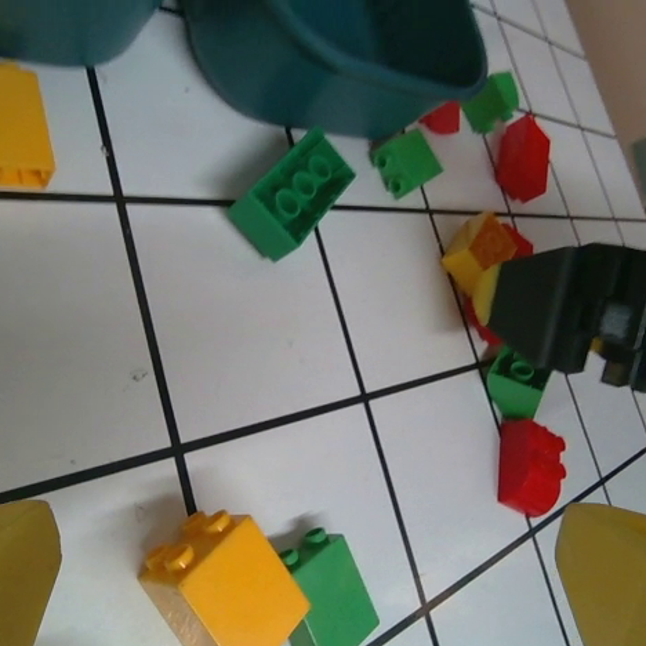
(1) Forward gap along the gripper's pointing direction between gripper tips and the orange brick at (222, 576) (cm)? Format: JSON
Solution: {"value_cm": 4.5}
(2) Quick one: lateral offset from the jaws to the orange brick at (222, 576) (cm)? Format: JSON Positive means right.
Solution: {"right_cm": -2.5}
